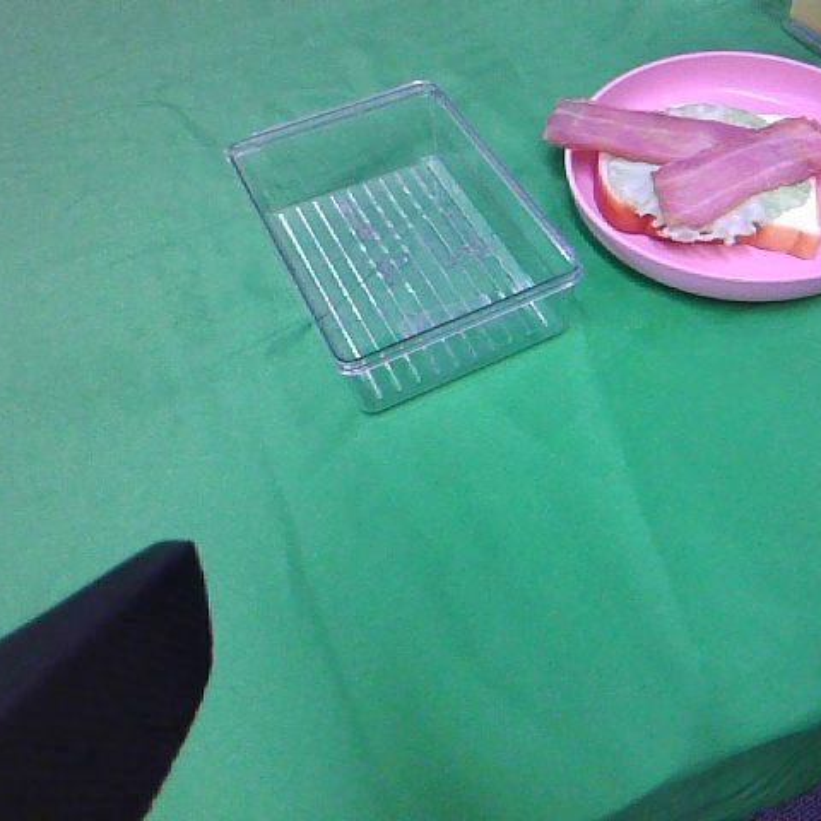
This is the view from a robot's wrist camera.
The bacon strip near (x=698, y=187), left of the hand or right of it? right
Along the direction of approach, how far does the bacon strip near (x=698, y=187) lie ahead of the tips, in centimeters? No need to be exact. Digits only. 38
